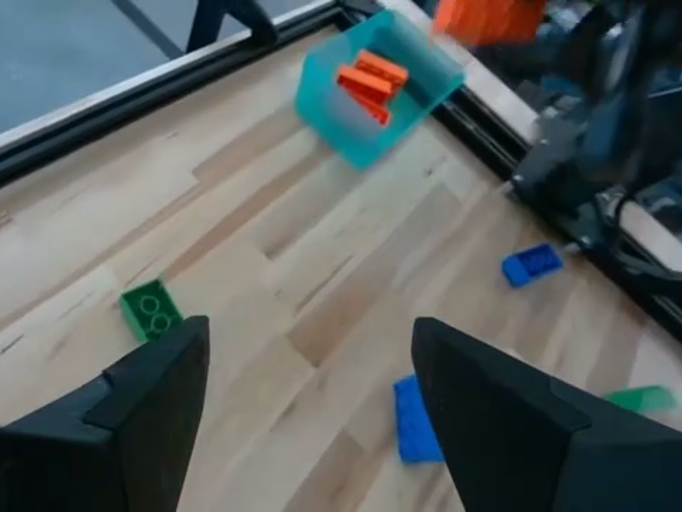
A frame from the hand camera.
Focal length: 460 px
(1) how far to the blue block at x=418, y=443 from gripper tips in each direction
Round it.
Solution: 10 cm right, 19 cm down and 18 cm forward, relative to the hand.
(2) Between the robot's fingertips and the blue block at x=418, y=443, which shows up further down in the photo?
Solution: The blue block at x=418, y=443 is further down in the photo.
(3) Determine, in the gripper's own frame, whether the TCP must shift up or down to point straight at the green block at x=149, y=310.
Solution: To aim directly at the green block at x=149, y=310, the end effector must shift, in its own frame, down.
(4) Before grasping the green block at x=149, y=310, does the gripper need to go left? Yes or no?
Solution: Yes
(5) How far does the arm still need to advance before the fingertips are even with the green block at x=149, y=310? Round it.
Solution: Estimated 21 cm.
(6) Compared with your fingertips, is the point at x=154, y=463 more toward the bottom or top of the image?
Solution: The point at x=154, y=463 is nearer the bottom of the image than the fingertips.
